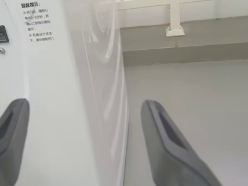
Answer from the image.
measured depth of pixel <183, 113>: 90 centimeters
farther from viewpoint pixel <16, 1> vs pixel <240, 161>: Pixel <240, 161>
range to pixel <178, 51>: 111 centimeters
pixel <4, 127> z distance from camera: 9 centimeters
